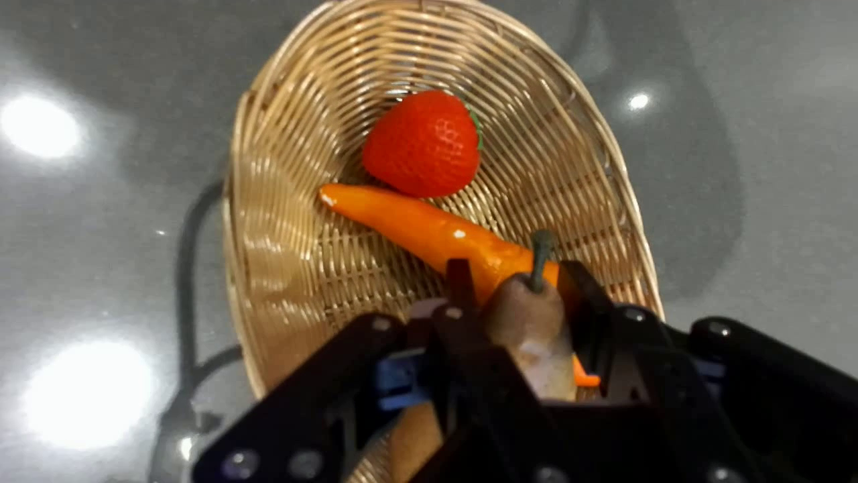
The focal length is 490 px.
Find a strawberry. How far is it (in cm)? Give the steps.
Location: (421, 148)
Edges: (381, 117), (476, 171)
Apparent size = sqrt((476 - 381)^2 + (171 - 117)^2) = 109 px
Real size ≈ 4.4 cm
Distance from the camera = focal length * real size / apparent size = 490 * 4.4 / 109 = 19.8 cm
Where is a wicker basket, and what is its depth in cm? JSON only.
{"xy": [373, 51], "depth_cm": 19.4}
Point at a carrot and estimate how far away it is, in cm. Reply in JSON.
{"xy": [430, 232], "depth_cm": 20.0}
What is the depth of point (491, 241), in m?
0.198
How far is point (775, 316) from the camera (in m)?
0.304
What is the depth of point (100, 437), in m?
0.185
